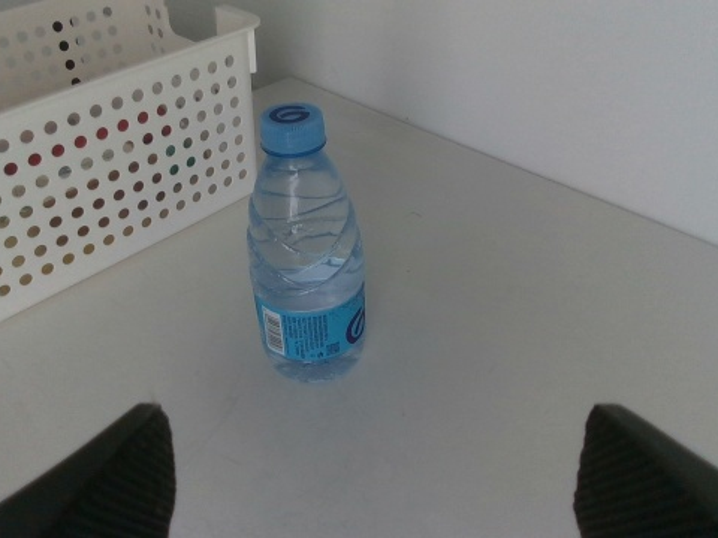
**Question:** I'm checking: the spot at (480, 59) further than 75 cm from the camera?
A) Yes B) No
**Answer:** B

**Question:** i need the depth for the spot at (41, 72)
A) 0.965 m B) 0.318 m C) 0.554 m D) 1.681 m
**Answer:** C

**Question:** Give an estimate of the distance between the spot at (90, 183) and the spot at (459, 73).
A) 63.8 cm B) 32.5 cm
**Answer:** B

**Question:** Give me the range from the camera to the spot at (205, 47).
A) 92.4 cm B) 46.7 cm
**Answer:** B

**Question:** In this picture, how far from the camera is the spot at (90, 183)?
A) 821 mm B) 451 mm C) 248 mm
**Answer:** B

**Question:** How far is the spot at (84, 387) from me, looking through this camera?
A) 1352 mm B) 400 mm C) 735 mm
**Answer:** B

